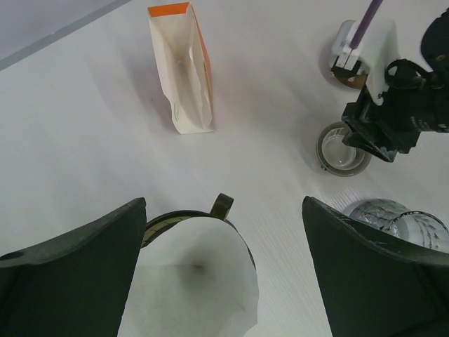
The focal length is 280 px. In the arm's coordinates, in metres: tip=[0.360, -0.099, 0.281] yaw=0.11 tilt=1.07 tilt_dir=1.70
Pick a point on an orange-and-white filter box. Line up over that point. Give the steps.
Orange-and-white filter box: pixel (178, 47)
Spot straight below the gripper: (229, 209)
Offset right in the image: about -0.077 m
Offset up in the image: about 0.236 m
Image right, in the arm's axes = (cos(yaw), sin(yaw)) = (cos(0.11), sin(0.11)) = (0.994, 0.110)
Image up, in the arm's axes = (-sin(yaw), cos(yaw)) = (-0.110, 0.994)
Move = offset right * image right + offset up * image up = -0.077 * (0.994, 0.110) + 0.236 * (-0.110, 0.994) = (-0.102, 0.226) m
Goal = tip + move = (0.360, -0.099) + (-0.102, 0.226) = (0.258, 0.127) m
Distance to move = sqrt((-0.102)^2 + 0.226^2) = 0.248 m
Lined up already (within 0.02 m)? 0.248 >= 0.02, so no
